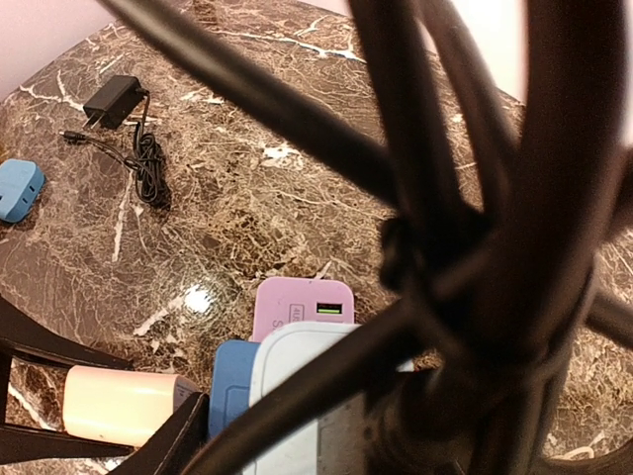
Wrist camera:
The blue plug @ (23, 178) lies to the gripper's left.
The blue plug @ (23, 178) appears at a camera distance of 21.8 cm.
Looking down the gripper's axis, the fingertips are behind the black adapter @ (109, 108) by 20.8 cm.
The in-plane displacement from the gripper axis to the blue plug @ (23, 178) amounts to 24.5 cm left and 4.0 cm up.
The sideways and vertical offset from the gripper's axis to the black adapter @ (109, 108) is 17.3 cm left and 8.3 cm up.
